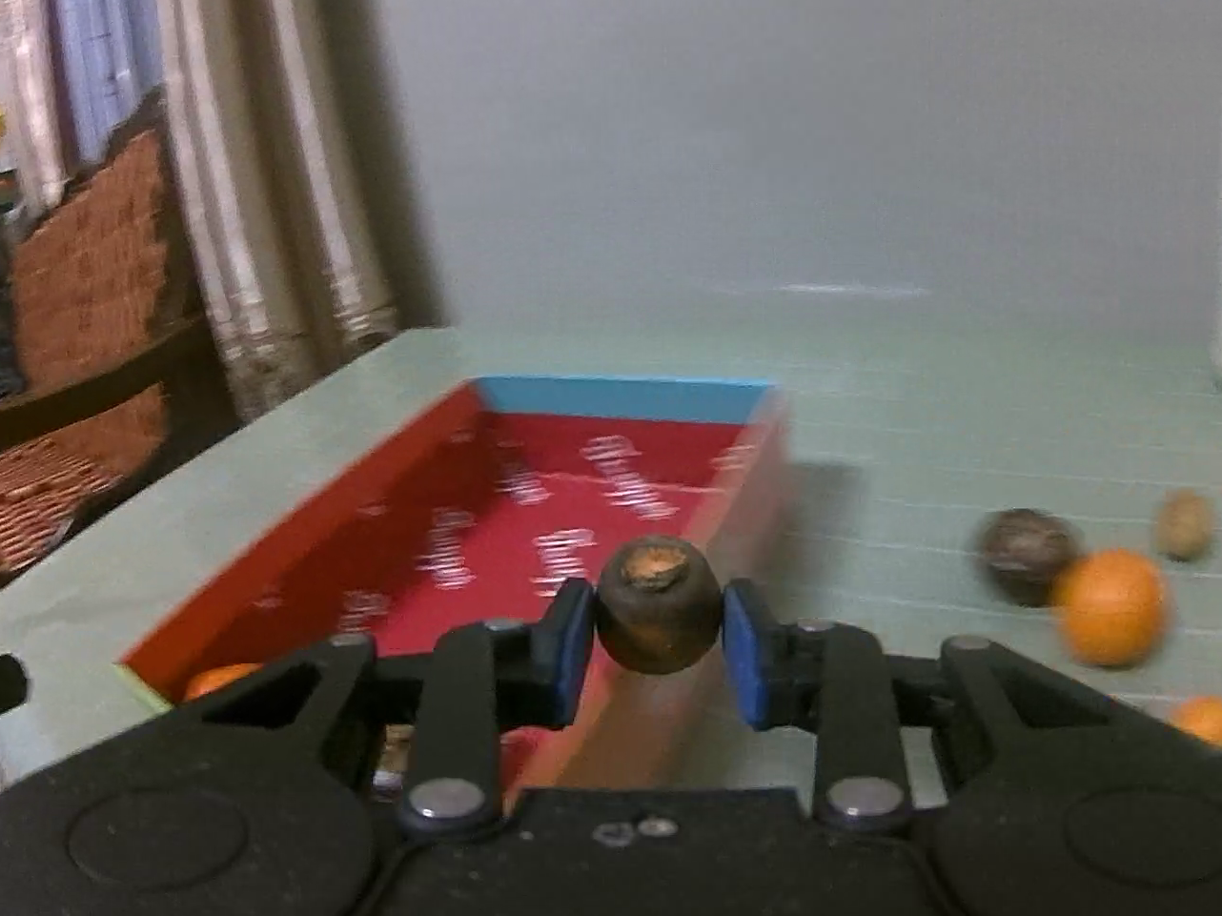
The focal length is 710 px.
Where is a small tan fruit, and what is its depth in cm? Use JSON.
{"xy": [1187, 523], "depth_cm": 20.8}
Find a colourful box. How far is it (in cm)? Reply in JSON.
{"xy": [623, 394], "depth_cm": 32.2}
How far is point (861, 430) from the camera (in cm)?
35.6
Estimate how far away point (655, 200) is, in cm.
55.0
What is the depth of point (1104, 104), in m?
0.35
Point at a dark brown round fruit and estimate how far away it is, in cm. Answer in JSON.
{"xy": [660, 603], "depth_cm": 11.9}
